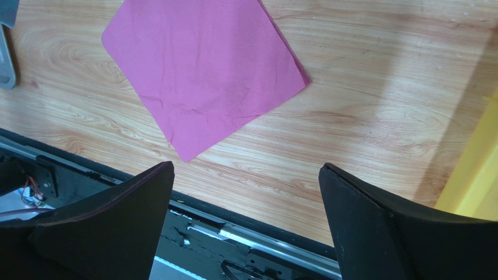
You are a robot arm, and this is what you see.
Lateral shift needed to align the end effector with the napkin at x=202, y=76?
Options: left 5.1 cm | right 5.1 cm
left 5.1 cm

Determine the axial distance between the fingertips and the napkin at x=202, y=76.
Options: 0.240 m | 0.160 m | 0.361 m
0.160 m

